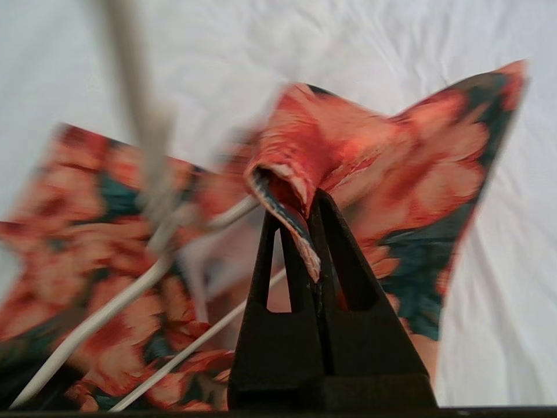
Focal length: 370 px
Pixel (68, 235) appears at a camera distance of 414 millimeters.
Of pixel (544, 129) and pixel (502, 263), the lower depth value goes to pixel (502, 263).
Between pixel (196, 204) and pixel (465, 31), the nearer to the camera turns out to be pixel (196, 204).
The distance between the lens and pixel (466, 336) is 427 millimeters.
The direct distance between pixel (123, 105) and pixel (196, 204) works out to 174 millimeters.
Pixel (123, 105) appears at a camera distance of 489 millimeters.
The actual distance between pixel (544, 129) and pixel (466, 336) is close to 328 millimeters.
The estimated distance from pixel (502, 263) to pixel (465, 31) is 372 millimeters.
